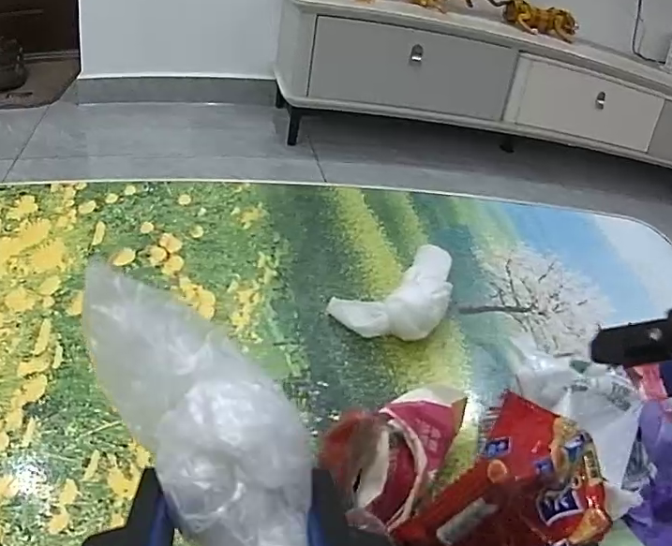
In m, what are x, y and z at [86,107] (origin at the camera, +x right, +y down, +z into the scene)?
(-0.709, -0.505, 1.533)

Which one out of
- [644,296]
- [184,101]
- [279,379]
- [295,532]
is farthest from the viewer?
[184,101]

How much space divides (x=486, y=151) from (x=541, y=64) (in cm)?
37.3

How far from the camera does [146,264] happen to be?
1.018 ft

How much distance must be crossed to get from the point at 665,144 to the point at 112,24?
1.672 meters

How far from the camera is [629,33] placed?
1.636 m

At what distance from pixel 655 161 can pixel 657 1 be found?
0.560 m

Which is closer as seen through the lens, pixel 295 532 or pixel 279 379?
pixel 295 532

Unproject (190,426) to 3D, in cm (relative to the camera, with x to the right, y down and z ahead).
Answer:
(-2.7, 2.9, 10.5)

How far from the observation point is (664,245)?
0.446 meters

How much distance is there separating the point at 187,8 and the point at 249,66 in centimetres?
23.8

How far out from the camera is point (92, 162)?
1.288m

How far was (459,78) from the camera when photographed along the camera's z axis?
4.509 ft

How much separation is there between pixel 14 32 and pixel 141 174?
3.258 ft

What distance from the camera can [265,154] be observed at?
143.0cm

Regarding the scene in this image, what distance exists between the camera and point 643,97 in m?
1.488

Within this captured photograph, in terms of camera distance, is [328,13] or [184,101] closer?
[328,13]

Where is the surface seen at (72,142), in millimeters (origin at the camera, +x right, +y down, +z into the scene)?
(-667, -353, 1359)

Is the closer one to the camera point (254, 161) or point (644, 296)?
point (644, 296)

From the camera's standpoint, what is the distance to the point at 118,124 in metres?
1.464

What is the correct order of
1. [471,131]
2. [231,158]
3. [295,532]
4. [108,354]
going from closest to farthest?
[295,532] < [108,354] < [231,158] < [471,131]

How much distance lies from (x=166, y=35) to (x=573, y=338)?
1433 mm

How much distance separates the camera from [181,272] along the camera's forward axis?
1.018ft
